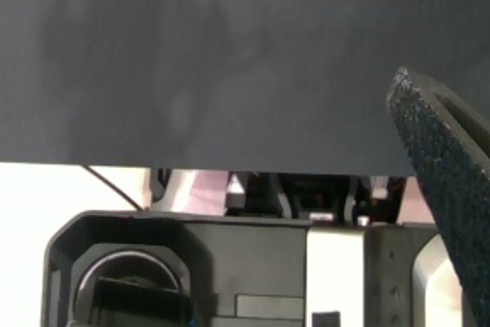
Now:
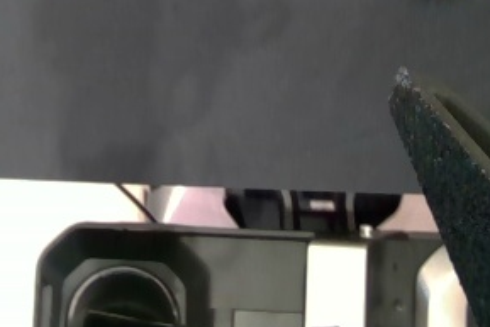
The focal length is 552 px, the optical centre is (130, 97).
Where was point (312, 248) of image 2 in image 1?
[311, 235]
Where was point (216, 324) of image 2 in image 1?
[219, 309]
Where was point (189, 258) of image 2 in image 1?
[192, 243]
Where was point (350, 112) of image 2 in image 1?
[343, 95]
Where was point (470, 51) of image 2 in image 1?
[453, 36]
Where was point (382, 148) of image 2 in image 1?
[374, 130]
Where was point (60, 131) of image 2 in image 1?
[70, 114]
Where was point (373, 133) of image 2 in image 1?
[366, 115]
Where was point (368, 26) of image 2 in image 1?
[358, 12]
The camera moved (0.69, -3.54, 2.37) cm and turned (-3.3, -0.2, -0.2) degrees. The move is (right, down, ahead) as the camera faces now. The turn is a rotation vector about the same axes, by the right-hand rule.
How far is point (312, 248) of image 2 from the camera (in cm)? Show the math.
In image 1: (311, 235)
Lens distortion: small
Corrected for the turn = (311, 235) rotated by (3.3, 0.2, 0.2) degrees = (310, 202)
Parallax in y = 202 - 248 = -46 px
Pixels from centre = 202 - 97 = 105 px
Depth = (focal length * move down - pixels from centre * move ahead) / parallax = (552 * (-3.54) - 105 * 2.37) / (-46) = (-1954.08 - 248.85) / (-46) = -2202.93 / (-46) = 47.9 cm
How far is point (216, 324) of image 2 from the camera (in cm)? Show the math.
In image 1: (219, 309)
Lens distortion: small
Corrected for the turn = (219, 309) rotated by (3.3, 0.2, 0.2) degrees = (219, 274)
Parallax in y = 274 - 324 = -50 px
Pixels from centre = 274 - 97 = 177 px
Depth = (focal length * move down - pixels from centre * move ahead) / parallax = (552 * (-3.54) - 177 * 2.37) / (-50) = (-1954.08 - 419.49) / (-50) = -2373.57 / (-50) = 47.5 cm
